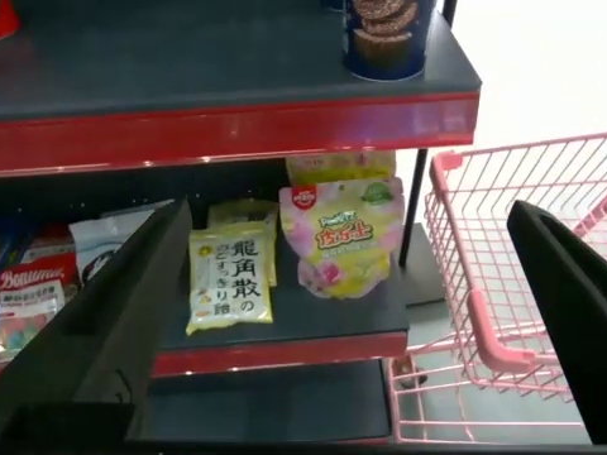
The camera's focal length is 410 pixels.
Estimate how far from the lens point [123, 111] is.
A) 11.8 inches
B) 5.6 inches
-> A
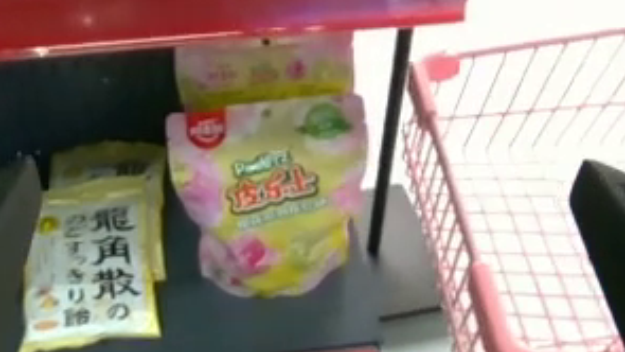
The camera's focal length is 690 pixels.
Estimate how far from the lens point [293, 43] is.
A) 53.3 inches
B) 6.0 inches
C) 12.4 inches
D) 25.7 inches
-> D
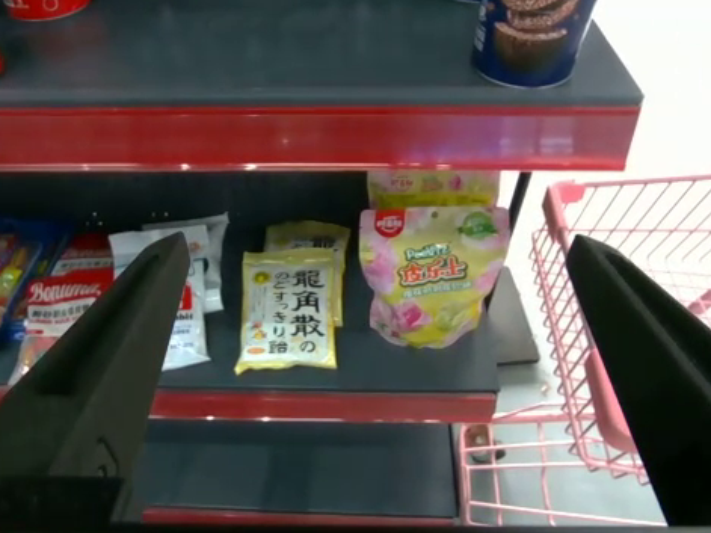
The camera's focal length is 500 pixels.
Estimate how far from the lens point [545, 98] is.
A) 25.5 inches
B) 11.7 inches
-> B
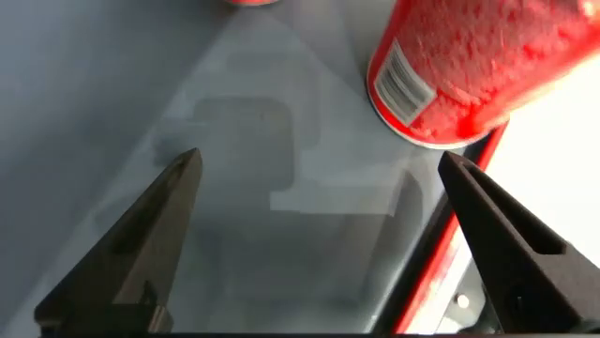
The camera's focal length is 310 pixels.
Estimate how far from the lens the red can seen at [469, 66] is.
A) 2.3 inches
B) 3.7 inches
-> B
